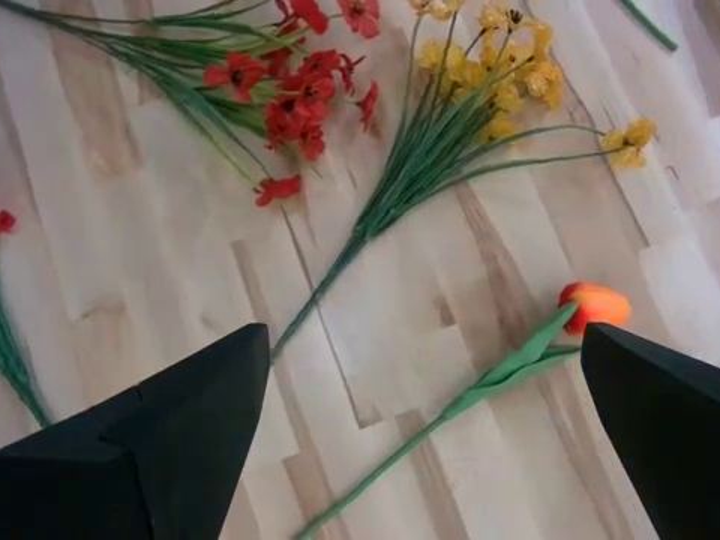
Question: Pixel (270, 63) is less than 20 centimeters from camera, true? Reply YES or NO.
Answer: NO

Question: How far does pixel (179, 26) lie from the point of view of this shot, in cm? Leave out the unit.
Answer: 38.4

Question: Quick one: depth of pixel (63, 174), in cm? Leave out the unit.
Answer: 38.2

